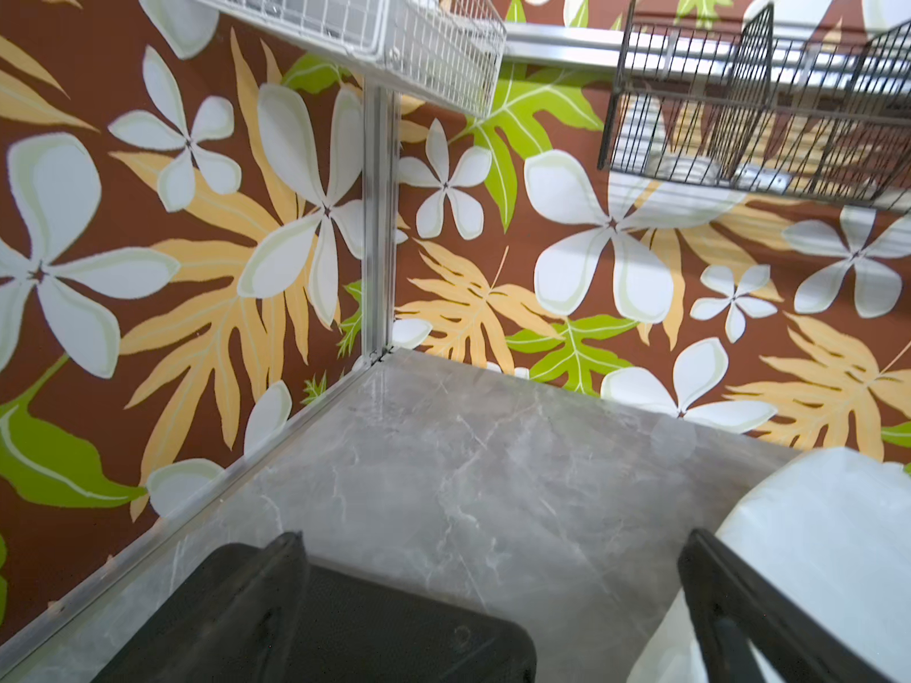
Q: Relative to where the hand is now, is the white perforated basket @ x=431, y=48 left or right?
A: left
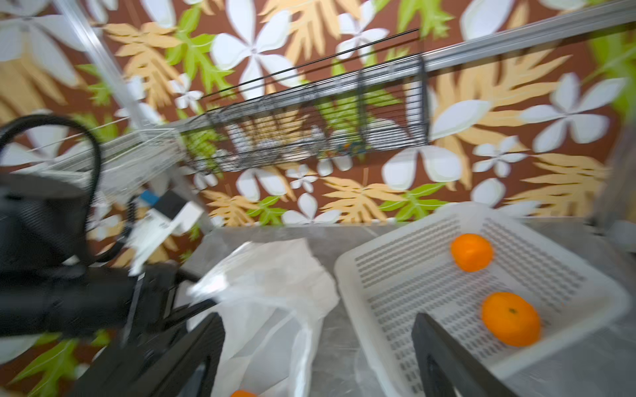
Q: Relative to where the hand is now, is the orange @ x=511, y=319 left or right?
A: right
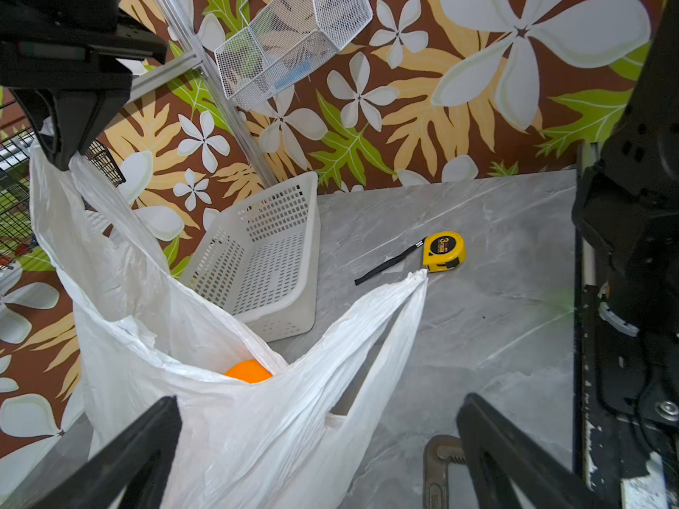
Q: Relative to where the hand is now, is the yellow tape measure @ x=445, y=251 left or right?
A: right
